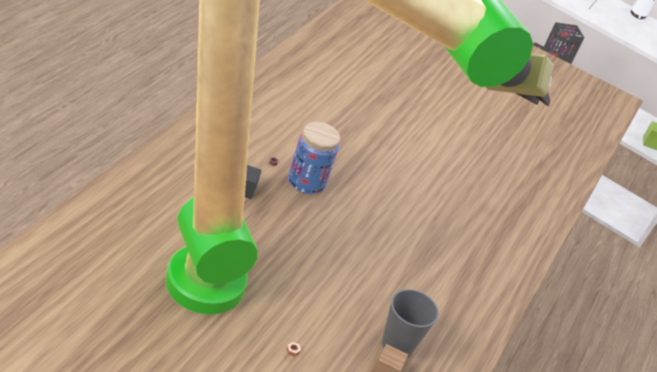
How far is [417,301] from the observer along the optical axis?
1599mm

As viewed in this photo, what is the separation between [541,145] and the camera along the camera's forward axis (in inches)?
85.60

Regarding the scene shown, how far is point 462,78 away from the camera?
2.30 m

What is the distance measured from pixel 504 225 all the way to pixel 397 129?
0.32 meters

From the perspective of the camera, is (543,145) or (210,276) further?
(543,145)

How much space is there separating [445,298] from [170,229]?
0.50 metres

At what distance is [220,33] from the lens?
122.7 centimetres

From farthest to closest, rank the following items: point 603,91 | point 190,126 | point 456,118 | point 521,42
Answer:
point 603,91 > point 456,118 > point 190,126 > point 521,42

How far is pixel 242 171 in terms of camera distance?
1.41 m

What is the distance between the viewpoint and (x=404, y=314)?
5.301 ft

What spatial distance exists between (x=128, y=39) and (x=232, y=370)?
212.2 cm

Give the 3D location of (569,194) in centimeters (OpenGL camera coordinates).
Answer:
(50.7, -1.9, -206.0)

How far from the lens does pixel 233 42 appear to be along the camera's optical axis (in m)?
1.24

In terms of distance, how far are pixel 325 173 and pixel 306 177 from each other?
37 mm

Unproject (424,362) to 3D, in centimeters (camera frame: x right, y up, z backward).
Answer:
(15.7, -29.0, -160.8)

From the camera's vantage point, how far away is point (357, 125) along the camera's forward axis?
205.5cm

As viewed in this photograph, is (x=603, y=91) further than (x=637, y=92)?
No
